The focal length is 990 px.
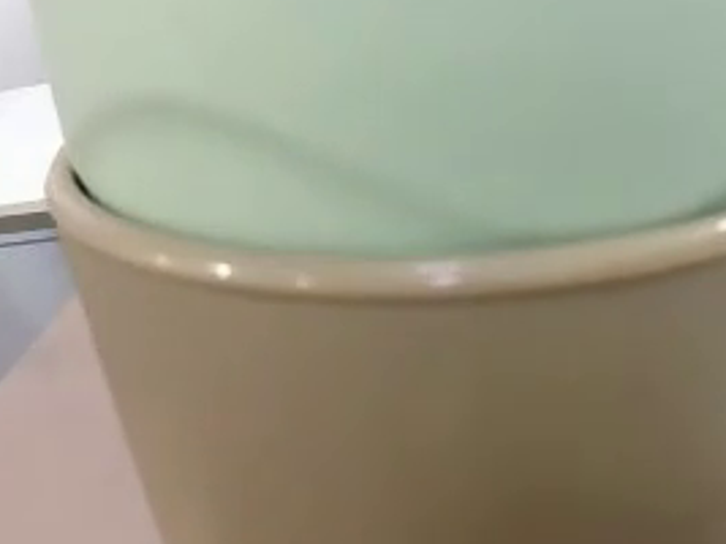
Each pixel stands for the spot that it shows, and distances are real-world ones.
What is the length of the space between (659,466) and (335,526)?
0.026m

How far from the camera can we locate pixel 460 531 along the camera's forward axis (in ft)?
0.251

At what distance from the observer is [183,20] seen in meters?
0.066

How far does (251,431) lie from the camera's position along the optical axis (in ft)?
0.254

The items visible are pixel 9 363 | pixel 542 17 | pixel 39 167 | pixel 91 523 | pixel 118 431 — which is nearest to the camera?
pixel 542 17

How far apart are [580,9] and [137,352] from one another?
0.146 feet

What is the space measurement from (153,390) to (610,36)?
0.046 m

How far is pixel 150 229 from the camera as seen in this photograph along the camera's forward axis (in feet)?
0.253

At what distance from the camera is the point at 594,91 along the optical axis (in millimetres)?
63

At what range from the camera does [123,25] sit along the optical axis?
6.9 cm

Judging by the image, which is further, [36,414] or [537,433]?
[36,414]

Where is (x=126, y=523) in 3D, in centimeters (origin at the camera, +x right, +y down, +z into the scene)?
(-12.2, 12.9, 48.6)

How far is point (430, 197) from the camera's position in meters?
0.067

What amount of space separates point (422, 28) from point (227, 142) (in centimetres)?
1.7

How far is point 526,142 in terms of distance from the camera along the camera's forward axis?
0.212 feet

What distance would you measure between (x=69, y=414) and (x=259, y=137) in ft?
1.853

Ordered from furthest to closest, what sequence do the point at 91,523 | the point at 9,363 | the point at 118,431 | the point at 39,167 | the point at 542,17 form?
1. the point at 9,363
2. the point at 39,167
3. the point at 118,431
4. the point at 91,523
5. the point at 542,17

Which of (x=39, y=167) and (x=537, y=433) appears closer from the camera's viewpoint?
(x=537, y=433)

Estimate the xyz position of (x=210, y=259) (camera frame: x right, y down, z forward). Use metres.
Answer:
(-0.011, -0.001, 0.072)

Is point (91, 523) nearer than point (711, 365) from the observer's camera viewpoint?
No

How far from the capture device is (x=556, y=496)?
0.243 feet

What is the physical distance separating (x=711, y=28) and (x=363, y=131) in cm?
2.5

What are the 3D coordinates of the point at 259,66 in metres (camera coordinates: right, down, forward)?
(-0.007, -0.014, 0.065)
